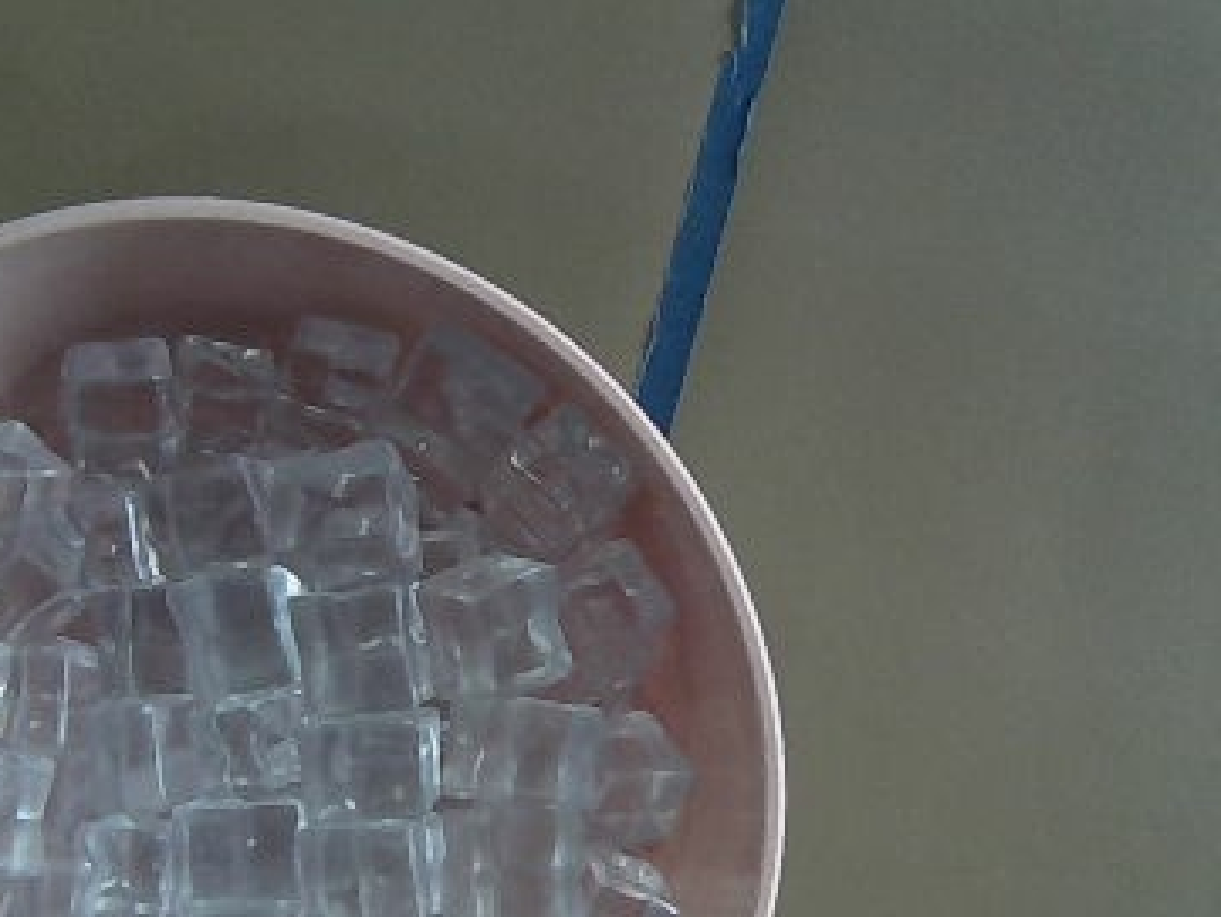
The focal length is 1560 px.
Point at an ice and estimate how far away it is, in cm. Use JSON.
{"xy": [495, 604], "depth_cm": 30.1}
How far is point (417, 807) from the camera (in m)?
0.305
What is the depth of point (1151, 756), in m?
0.364
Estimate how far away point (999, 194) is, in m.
0.354
